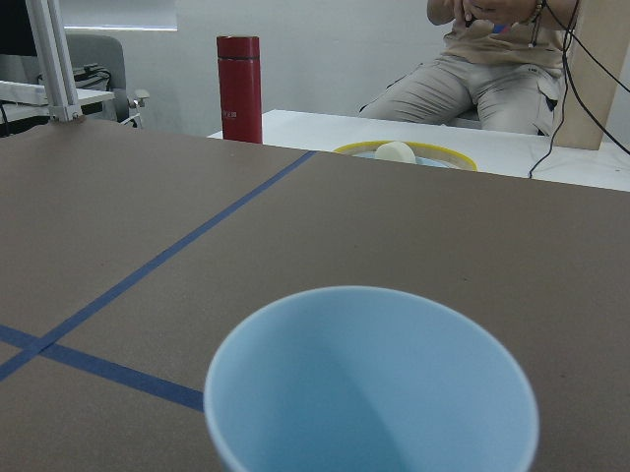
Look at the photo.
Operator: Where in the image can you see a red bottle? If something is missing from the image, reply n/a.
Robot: (238, 88)
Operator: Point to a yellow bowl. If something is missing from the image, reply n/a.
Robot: (446, 155)
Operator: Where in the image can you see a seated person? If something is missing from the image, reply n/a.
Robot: (492, 59)
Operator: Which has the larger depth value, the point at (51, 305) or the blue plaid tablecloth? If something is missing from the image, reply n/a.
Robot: n/a
